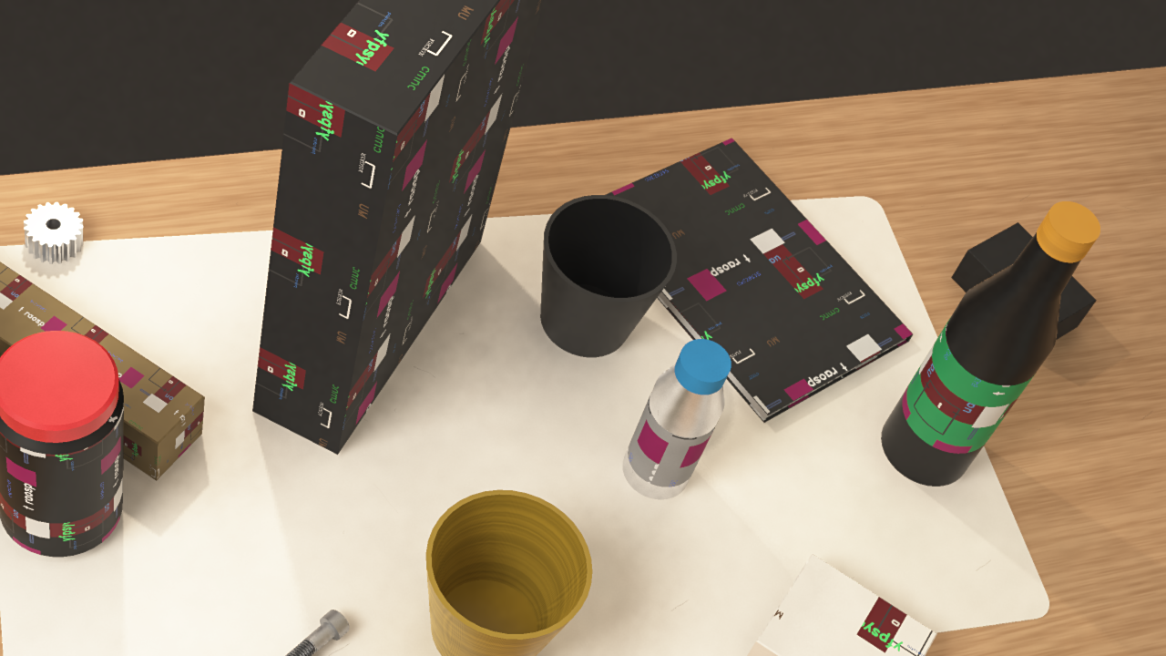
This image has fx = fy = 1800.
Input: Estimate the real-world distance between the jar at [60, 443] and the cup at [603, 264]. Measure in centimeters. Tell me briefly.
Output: I'd say 39.6 centimeters.
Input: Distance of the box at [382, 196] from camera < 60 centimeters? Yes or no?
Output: No
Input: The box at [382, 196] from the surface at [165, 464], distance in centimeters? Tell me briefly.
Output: About 25.0 centimeters.
